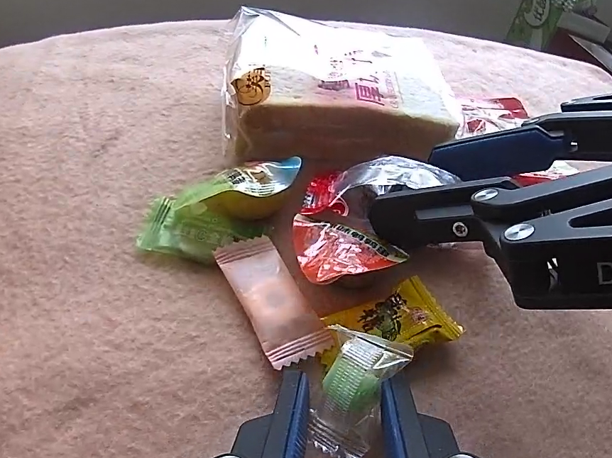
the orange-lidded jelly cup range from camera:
0.145 metres
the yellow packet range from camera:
0.140 metres
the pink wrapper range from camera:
0.139 metres
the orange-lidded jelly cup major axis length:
0.035 metres
